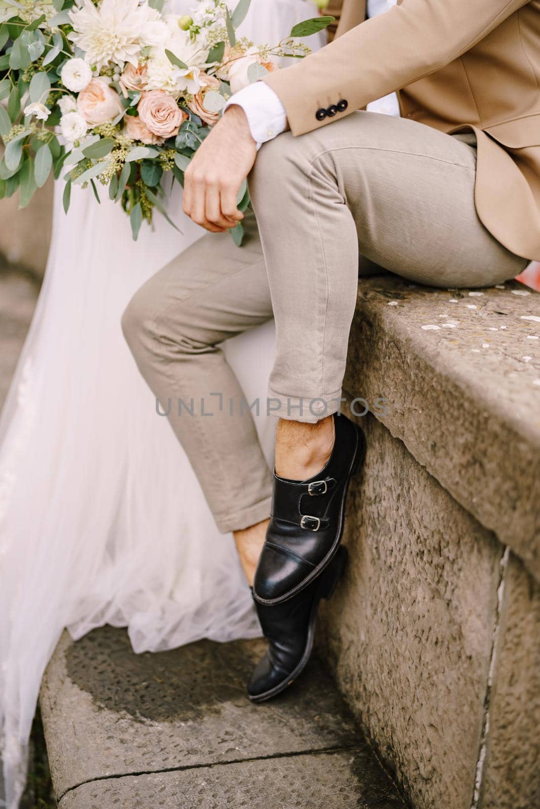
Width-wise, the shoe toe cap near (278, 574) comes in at 0.3 ft.
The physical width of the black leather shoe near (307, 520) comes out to 0.4 ft.
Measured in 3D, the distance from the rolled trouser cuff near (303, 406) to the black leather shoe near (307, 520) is 0.6 ft.
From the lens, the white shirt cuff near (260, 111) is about 4.6 ft away.
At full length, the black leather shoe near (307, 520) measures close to 1.0 ft.
